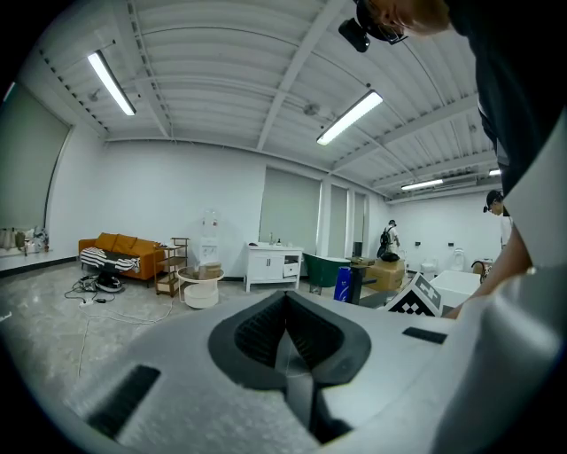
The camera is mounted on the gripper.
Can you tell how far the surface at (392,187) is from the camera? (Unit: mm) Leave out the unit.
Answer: 3874
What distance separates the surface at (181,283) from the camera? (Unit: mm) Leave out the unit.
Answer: 1775
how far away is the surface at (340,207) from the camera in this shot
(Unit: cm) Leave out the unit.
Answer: 380.0
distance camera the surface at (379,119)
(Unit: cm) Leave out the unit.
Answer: 152.3
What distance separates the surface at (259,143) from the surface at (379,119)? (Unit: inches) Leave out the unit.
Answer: 86.9
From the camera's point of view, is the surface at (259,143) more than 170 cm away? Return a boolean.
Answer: true
